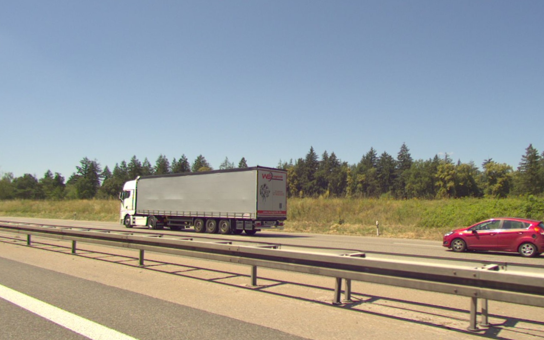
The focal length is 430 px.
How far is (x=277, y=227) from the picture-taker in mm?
22644

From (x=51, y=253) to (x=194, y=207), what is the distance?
51.4ft

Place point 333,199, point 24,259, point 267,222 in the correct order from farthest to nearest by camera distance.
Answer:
point 333,199, point 267,222, point 24,259

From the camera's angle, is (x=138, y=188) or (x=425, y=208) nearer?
(x=425, y=208)

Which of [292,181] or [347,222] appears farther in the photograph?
[347,222]

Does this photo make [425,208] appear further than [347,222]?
No

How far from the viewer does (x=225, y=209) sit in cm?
2589

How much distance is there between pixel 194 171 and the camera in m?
28.7

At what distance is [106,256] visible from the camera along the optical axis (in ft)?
38.6

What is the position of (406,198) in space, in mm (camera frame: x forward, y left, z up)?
(32322, -10508, -2116)

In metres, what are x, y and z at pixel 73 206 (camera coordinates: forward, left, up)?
(68.80, 30.68, -5.64)

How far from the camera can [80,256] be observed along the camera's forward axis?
11758 millimetres

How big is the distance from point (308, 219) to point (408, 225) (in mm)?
8257

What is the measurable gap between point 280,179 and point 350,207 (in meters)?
12.5

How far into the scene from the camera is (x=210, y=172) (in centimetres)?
2758

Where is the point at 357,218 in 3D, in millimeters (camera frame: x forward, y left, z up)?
(31814, -6548, -3574)

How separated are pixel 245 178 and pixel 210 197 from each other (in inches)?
131

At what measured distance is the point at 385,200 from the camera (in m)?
32.7

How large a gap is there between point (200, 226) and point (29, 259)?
64.5 feet

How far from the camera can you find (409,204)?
3059cm

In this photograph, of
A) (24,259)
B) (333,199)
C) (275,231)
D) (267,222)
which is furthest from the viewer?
(333,199)

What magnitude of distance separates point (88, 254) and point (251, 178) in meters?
13.4

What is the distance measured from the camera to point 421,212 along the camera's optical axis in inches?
1138
